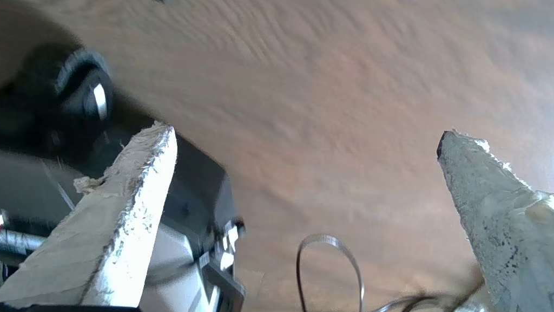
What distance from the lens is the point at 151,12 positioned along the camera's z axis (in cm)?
47.2

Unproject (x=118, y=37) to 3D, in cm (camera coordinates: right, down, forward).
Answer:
(-22.7, -16.9, 50.0)

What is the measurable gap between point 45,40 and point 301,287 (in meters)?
0.716

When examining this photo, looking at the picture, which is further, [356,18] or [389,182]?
[389,182]

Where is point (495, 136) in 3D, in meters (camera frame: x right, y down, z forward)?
(0.327, -0.028, 0.516)

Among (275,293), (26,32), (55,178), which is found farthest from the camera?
(275,293)

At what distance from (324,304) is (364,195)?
0.405 metres

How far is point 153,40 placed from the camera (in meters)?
0.496

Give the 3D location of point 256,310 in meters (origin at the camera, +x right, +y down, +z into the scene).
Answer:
(-0.058, 0.423, 0.946)

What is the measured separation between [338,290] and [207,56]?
624 mm

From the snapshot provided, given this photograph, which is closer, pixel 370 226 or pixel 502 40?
pixel 502 40

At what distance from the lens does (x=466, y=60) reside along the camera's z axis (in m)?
0.454

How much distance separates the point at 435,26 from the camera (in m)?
0.435

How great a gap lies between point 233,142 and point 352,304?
0.547 meters

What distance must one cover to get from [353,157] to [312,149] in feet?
0.222

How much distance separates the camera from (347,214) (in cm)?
65.8

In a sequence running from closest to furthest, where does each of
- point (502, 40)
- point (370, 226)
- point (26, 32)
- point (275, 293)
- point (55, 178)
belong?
point (55, 178) → point (502, 40) → point (26, 32) → point (370, 226) → point (275, 293)

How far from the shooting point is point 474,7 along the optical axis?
41.7 centimetres

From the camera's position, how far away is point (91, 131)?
412 mm

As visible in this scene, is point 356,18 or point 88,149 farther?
point 356,18

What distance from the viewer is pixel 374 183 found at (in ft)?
1.969

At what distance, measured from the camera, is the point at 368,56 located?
46.8cm

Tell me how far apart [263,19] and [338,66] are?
119 mm
